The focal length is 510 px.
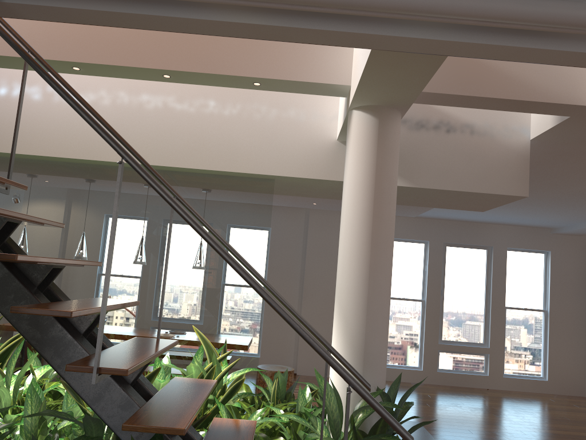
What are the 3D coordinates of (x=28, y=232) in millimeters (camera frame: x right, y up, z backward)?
(-2010, -98, -3862)

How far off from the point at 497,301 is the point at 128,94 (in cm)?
693

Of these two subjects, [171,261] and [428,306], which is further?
[428,306]

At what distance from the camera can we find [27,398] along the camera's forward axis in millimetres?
2438

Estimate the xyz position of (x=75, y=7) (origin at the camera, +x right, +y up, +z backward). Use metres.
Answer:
(-0.66, 0.65, -1.54)

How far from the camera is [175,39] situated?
311cm

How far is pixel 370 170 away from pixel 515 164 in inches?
59.5

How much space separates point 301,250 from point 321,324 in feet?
4.12

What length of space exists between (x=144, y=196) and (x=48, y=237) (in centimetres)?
78

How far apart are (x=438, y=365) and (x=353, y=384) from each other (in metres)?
7.37

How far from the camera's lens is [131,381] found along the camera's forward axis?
1920 mm

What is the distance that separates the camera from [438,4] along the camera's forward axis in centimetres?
140

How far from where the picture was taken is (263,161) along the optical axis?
12.5ft

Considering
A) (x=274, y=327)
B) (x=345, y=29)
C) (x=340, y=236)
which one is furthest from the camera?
(x=274, y=327)

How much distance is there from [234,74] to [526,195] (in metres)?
2.34

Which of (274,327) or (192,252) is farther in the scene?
(274,327)

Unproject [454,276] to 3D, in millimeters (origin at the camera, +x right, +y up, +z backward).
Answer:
(2726, -950, -8557)

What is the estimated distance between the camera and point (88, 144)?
3798 mm

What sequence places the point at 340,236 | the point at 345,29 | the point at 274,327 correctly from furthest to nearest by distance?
the point at 274,327
the point at 340,236
the point at 345,29

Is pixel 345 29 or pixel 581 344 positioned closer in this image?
pixel 345 29

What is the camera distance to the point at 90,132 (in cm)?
381

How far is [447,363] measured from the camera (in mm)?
8390

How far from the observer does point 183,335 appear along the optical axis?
3796mm
